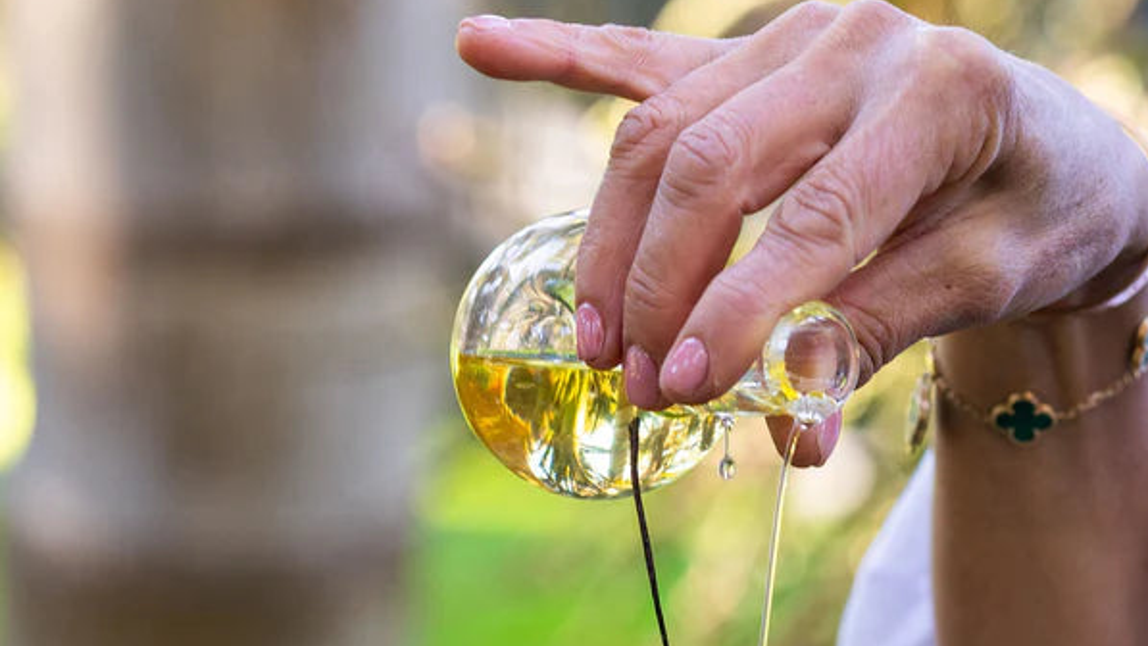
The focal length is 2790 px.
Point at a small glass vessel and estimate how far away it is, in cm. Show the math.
Pixel: (593, 404)
Endpoints: (450, 358), (843, 400)
Apparent size = √((843 - 450)² + (400 - 358)²) = 395 px
True size ≈ 10.4 cm
Depth = focal length × true size / apparent size = 2790 × 10.4 / 395 = 73.5 cm
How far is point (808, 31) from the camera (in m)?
0.734
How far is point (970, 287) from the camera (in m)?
0.752
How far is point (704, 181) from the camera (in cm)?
68.7
